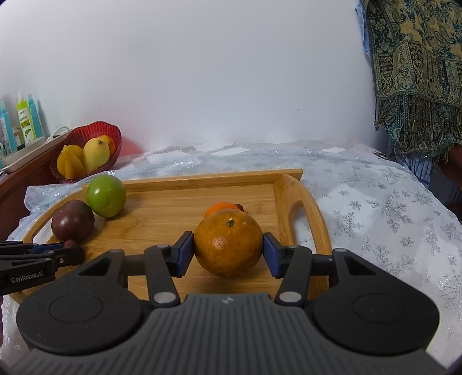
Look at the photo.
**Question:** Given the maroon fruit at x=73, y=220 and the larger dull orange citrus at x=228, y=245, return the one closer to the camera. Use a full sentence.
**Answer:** Of the maroon fruit at x=73, y=220 and the larger dull orange citrus at x=228, y=245, the lower depth value goes to the larger dull orange citrus.

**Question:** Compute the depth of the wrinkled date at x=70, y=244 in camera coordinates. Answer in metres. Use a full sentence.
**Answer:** In camera coordinates, the wrinkled date at x=70, y=244 has a depth of 0.189 m.

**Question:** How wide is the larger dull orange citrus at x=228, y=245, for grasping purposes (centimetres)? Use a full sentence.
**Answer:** The width across the larger dull orange citrus at x=228, y=245 works out to 4.5 cm.

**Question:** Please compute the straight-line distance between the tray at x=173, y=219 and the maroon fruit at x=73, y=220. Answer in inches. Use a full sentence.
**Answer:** Going straight from the tray at x=173, y=219 to the maroon fruit at x=73, y=220 covers 5.2 in.

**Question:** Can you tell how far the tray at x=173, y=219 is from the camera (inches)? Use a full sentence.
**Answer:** From the viewpoint of this photo, the tray at x=173, y=219 is 9.9 in away.

